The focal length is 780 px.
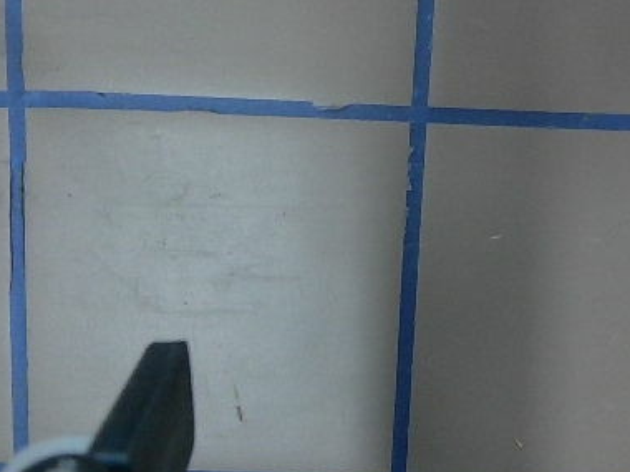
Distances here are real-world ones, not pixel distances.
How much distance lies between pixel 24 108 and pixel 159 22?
0.097 metres

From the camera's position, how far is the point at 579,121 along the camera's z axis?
45.1cm

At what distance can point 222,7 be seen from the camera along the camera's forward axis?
0.448 m

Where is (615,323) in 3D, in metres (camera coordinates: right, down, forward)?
(0.187, 0.055, 0.478)

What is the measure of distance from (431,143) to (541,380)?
0.166 metres

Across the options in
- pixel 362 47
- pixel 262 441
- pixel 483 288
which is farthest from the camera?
pixel 262 441

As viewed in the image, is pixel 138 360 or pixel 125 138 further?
pixel 138 360

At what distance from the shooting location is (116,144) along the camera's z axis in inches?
18.50

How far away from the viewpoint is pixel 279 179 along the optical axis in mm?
469

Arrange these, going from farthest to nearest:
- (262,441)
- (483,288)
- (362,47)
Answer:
(262,441) → (483,288) → (362,47)

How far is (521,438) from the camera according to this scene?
0.499 m

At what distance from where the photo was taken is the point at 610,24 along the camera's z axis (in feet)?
1.433

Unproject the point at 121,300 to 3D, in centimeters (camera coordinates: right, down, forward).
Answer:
(-11.8, 3.9, 49.2)

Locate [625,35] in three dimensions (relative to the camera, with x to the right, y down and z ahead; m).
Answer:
(0.183, -0.118, 0.438)

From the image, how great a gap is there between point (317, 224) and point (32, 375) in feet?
0.667

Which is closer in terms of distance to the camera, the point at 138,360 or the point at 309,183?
the point at 309,183

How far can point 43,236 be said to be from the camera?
1.592 ft

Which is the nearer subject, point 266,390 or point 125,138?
point 125,138

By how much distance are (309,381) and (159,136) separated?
0.583 ft

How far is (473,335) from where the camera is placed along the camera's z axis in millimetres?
485

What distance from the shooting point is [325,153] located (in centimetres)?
46.4

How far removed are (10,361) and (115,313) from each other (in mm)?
73

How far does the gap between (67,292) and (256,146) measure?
14.9 cm
